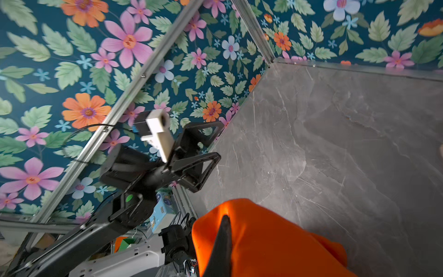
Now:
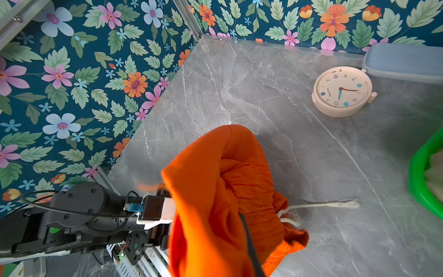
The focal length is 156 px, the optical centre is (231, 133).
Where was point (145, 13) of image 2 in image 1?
[224, 50]
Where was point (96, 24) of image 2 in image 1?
[188, 67]
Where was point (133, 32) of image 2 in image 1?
[213, 68]
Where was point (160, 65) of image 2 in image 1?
[233, 93]
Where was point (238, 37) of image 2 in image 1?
[317, 60]
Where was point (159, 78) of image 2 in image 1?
[231, 104]
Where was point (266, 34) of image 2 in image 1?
[357, 56]
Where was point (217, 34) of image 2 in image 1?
[291, 57]
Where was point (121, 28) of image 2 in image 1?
[205, 66]
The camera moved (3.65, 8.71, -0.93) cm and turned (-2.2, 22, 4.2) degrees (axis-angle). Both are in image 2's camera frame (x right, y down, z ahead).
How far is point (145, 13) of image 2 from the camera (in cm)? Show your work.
Match in image 1: (224, 50)
Lens distortion: small, but non-square pixels can throw off triangulation
Estimated depth ≈ 59.9 cm
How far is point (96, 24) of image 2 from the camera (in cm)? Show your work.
Match in image 1: (188, 67)
Lens distortion: small, but non-square pixels can throw off triangulation
Estimated depth ≈ 50.5 cm
